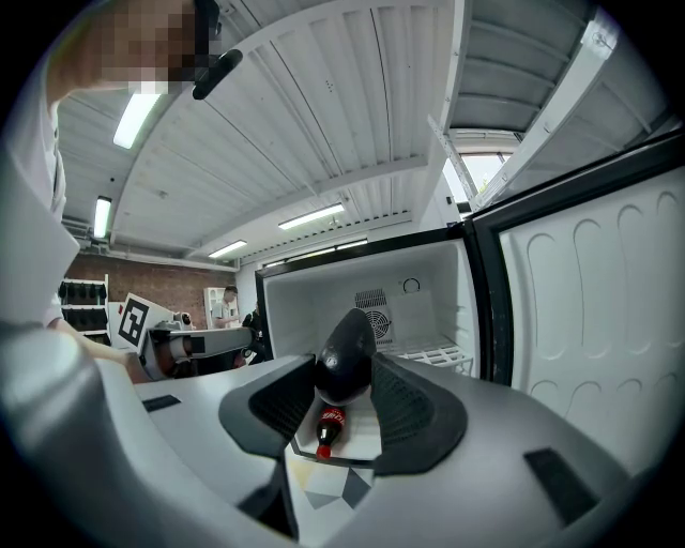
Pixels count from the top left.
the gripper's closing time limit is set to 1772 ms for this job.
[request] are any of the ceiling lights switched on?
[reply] yes, they're lit
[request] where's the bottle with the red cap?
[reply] it's lying in the bottom of the open white fridge-like box.
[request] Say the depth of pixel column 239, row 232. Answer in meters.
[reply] 3.05m
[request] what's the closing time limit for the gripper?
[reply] 1772 ms
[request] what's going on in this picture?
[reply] a gripper is holding a dark, shiny eggplant-like object in front of an open fridge-like box with a bottle inside, in a workshop-like room with a white metal ceiling.
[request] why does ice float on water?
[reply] ice is less dense than liquid water because its molecules spread out as it freezes.
